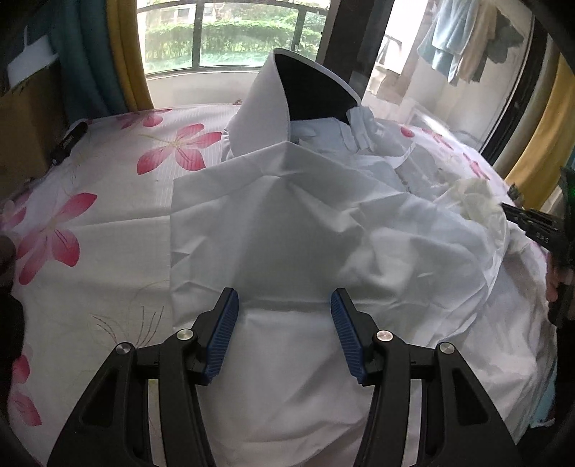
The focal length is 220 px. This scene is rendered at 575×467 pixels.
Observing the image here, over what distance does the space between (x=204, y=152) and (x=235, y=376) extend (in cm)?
19.5

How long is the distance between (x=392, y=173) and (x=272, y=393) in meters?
0.199

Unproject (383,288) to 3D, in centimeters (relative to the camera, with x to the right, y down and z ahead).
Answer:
(5.9, 3.2, 12.2)

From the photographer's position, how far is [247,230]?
12.4 cm

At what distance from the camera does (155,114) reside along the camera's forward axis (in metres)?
0.236

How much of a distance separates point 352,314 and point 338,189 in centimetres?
8.6

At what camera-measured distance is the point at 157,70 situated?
109.3cm

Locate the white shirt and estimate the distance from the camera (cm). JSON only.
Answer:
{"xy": [323, 230], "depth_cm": 12.9}

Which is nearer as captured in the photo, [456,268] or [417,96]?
[456,268]

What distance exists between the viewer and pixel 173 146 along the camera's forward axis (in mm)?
198

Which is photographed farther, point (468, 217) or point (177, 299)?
point (468, 217)

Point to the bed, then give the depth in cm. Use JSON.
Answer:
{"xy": [108, 201], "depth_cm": 14.1}

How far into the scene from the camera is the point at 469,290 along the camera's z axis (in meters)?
0.132

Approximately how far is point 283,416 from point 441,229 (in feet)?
0.569

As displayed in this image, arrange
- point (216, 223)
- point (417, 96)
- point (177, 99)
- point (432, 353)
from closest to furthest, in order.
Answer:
point (432, 353), point (216, 223), point (177, 99), point (417, 96)

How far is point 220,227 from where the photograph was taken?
130 millimetres

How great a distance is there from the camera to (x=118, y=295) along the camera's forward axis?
0.102 meters

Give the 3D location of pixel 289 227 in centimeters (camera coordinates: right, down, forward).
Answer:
(0.2, -0.5, 12.6)

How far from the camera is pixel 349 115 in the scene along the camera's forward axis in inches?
9.40
